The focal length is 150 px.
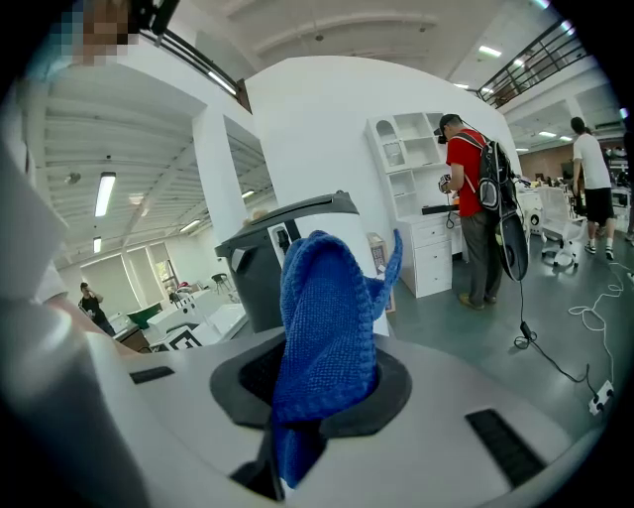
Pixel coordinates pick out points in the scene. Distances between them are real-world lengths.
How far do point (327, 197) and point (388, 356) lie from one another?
1.890 ft

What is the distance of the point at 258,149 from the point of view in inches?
80.32

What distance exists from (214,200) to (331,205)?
105.6 centimetres

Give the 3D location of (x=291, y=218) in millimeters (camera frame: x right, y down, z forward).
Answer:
(-84, -124, 543)

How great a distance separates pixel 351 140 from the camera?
156.0 cm

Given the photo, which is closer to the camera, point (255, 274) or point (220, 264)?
point (255, 274)

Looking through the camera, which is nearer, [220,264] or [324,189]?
[324,189]

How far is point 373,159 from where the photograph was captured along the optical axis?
157.2cm

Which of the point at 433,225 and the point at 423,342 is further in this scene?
the point at 433,225

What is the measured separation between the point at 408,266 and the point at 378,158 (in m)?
1.215

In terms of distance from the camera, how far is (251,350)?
6.6 centimetres

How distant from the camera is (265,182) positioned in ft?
12.722

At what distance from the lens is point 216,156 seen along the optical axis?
1000 mm

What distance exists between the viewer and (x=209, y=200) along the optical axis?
1077 millimetres

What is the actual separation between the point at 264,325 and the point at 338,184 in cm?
170.0

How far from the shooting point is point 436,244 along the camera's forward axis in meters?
1.120

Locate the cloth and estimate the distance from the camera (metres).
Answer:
[327, 318], 0.073 metres

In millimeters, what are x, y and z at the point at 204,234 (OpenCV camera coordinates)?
(-4184, -673, 4940)
